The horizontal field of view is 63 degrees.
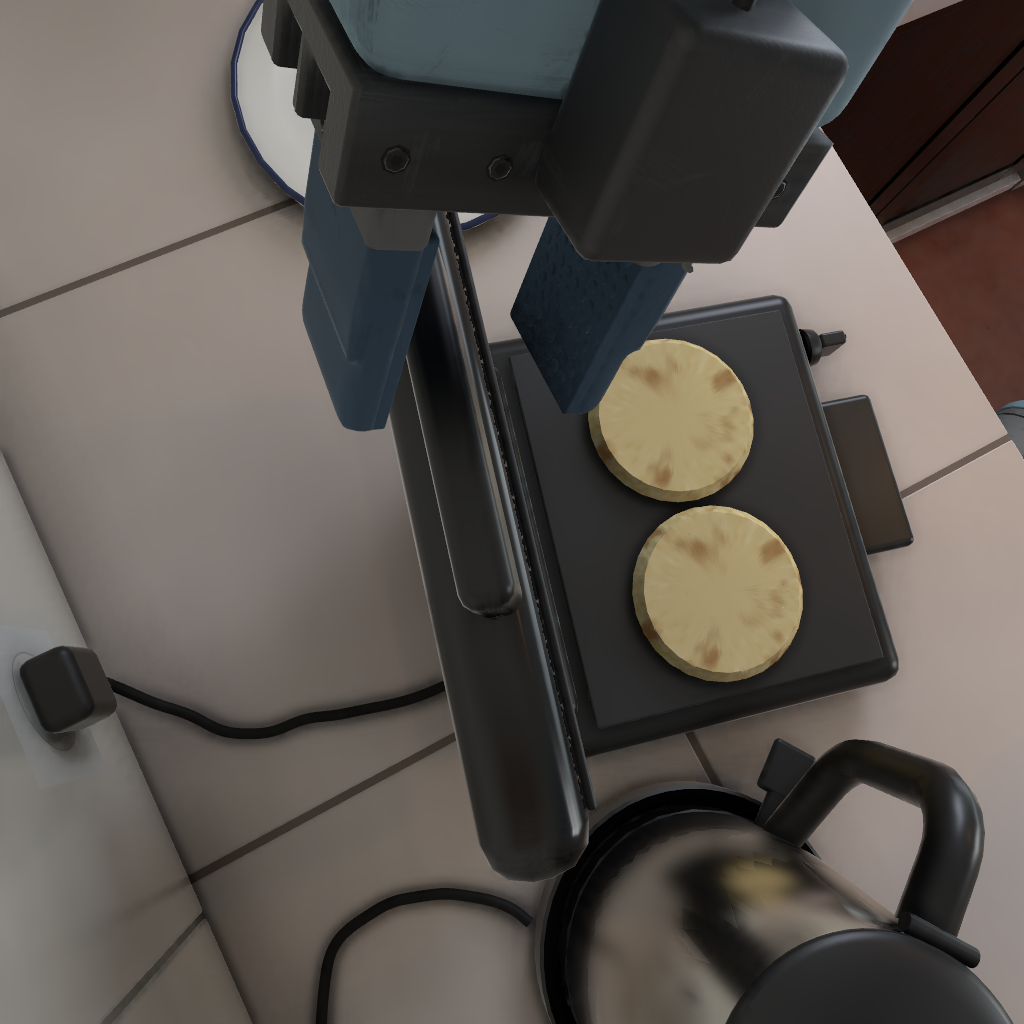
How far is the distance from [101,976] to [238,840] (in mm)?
145

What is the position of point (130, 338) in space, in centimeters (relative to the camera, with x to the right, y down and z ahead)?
(-23.5, -10.7, 51.5)

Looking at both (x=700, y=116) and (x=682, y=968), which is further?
(x=682, y=968)

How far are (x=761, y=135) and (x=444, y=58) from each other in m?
0.046

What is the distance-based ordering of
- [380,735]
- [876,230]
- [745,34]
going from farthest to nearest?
[876,230], [380,735], [745,34]

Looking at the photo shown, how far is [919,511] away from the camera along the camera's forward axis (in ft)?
1.817

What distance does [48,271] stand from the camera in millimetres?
517

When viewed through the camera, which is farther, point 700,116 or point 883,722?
point 883,722

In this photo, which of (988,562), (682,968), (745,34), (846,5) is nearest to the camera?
(745,34)

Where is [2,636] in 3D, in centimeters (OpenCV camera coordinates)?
(-23.0, 5.6, 37.7)

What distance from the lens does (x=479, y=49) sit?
116 mm

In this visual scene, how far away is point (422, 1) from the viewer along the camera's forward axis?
108 millimetres

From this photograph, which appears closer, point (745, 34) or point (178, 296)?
point (745, 34)

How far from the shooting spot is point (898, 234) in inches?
63.32

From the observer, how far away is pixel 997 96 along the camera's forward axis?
1.151 meters

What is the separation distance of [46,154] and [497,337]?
30.9 cm

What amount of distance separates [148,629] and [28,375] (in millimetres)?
172

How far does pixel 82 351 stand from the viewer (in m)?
0.510

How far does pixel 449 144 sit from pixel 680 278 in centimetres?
7.4

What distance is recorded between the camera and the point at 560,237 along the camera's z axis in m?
0.202

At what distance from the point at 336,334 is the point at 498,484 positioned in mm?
85

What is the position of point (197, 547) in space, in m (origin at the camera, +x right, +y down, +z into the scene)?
(-0.186, 0.021, 0.495)

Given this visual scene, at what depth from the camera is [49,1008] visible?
280mm
